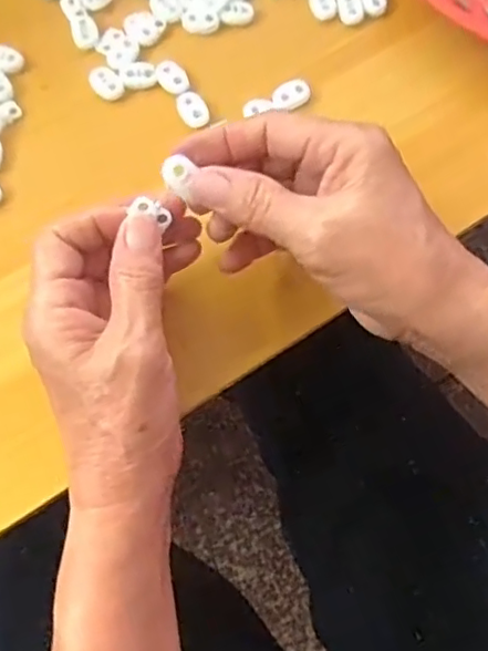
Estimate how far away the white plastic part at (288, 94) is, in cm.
37.8
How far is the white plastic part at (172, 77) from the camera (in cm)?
38.0
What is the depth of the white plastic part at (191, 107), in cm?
37.3
